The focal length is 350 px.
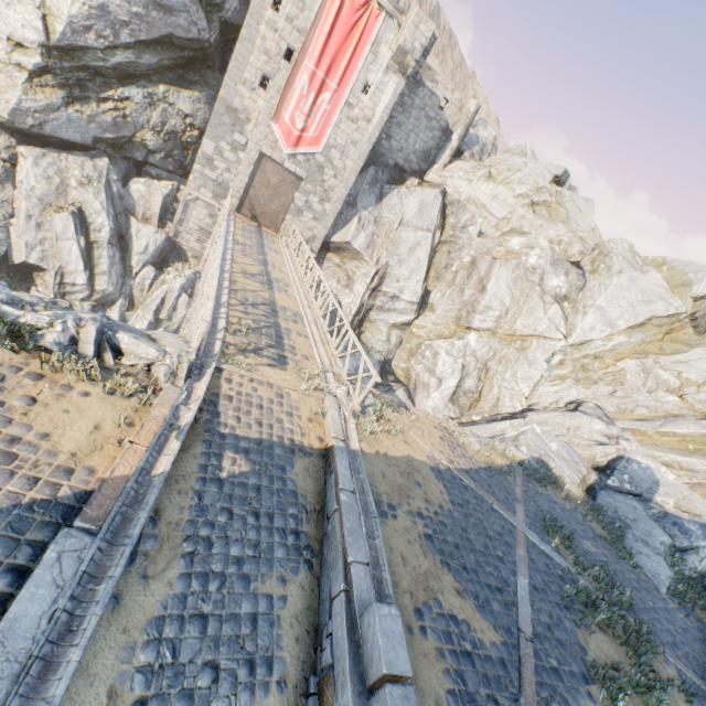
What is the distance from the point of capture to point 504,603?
22.1 feet

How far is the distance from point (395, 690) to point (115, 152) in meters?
26.5

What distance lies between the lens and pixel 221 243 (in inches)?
450

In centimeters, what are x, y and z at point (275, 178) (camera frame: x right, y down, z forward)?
(-499, -1121, 2264)

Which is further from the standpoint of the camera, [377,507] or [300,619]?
[377,507]

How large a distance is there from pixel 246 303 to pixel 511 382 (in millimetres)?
17171

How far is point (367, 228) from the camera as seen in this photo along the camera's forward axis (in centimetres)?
2588

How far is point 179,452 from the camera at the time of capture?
6180 millimetres

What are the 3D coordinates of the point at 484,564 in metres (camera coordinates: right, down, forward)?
(2.76, 4.42, 7.39)

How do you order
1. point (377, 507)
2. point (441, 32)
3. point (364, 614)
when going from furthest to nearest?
point (441, 32)
point (377, 507)
point (364, 614)

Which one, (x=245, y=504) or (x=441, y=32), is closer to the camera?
(x=245, y=504)

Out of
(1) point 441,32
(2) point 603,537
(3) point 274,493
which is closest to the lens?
(3) point 274,493

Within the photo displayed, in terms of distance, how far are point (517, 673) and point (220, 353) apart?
825 centimetres

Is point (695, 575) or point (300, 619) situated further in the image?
point (695, 575)

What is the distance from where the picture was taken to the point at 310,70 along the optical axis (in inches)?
781

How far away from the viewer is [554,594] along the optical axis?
778cm

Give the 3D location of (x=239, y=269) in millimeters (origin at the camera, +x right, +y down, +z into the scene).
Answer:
(-4547, -3349, 14195)

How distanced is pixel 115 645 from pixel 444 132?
31.4 metres

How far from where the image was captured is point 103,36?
17.1 metres

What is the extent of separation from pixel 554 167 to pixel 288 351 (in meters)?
31.7

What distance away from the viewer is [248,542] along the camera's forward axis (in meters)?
5.76

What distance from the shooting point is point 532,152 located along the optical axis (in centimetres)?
3384

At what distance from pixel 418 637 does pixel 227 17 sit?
2775 cm
